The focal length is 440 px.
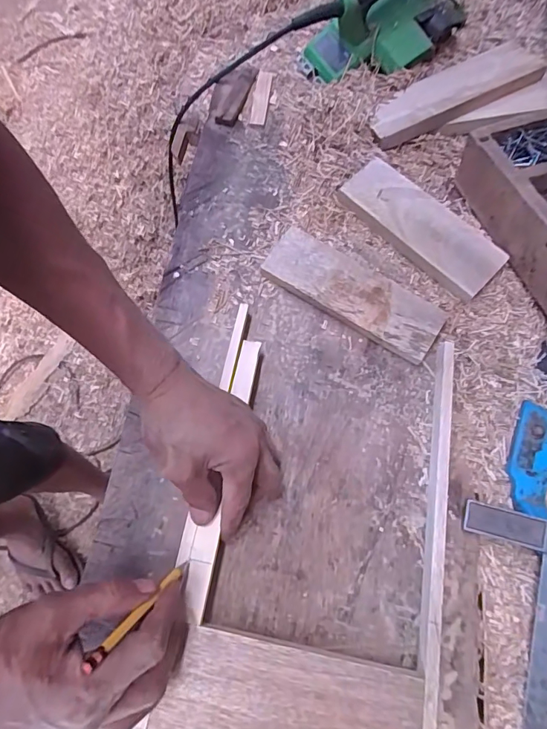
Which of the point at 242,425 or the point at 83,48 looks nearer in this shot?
the point at 242,425

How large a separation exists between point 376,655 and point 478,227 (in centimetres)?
47.7

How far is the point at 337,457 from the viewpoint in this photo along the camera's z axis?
435 mm

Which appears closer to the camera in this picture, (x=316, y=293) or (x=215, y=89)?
(x=316, y=293)

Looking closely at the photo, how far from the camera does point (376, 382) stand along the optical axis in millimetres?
467

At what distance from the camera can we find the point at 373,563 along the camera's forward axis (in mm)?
400

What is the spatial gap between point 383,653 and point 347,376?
25.2 centimetres

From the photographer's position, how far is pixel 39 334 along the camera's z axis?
3.996 feet

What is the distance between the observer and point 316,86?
24.22 inches

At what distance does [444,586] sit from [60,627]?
0.307 m

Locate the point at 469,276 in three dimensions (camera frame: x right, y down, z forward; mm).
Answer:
(222, -100, 497)

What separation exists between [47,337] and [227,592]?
1.049m

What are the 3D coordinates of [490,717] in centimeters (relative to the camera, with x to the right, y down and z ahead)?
(18.6, 30.2, 37.5)

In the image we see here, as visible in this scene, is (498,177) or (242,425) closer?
(242,425)

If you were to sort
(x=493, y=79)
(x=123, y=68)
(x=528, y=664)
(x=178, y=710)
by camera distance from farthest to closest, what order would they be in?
(x=123, y=68), (x=493, y=79), (x=528, y=664), (x=178, y=710)

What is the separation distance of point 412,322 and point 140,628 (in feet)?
1.232

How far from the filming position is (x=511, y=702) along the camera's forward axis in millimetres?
375

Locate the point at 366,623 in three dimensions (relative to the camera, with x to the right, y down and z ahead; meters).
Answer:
(0.080, 0.225, 0.381)

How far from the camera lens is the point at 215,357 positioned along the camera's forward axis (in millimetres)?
471

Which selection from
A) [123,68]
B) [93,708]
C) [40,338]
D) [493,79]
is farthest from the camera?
[40,338]

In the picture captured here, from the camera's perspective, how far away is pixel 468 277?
49.7cm

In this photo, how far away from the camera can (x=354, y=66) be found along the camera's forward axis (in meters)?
0.605

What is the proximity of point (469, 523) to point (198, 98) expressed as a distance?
67.6cm
